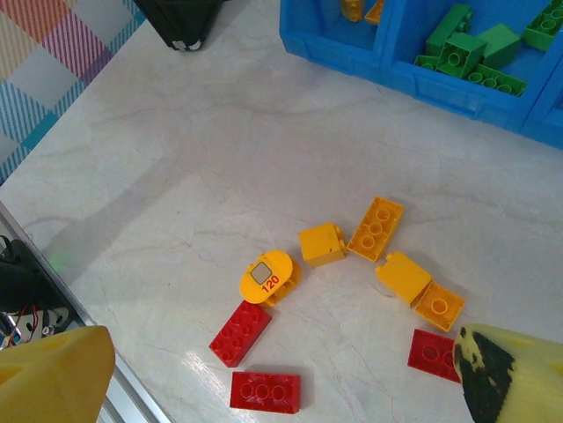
### Quick one: how much further out is the spot at (479,192) than the spot at (534,78)? Tell me briefly.
It's 0.059 m farther away.

### Could you check which is nearer to the camera, the spot at (197,94) or the spot at (299,256)? Tell me briefly.
The spot at (299,256), it seems.

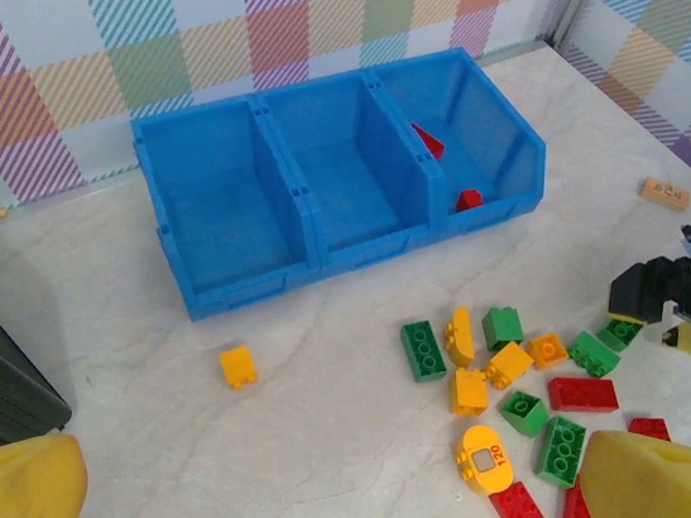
### Quick one: how much further out is the spot at (361,200) than the spot at (486,441)? Tell me briefly.
It's 0.191 m farther away.

### Could you check which is nearer to the camera, the spot at (250,158) or the spot at (47,23)? Tell me briefly.
The spot at (47,23), it seems.

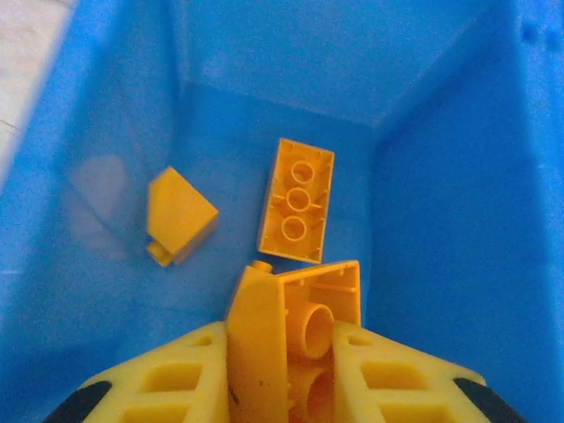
### Quick one: how much further out is the spot at (463,91) than the spot at (211,355)? Tell me briefly.
It's 0.076 m farther away.

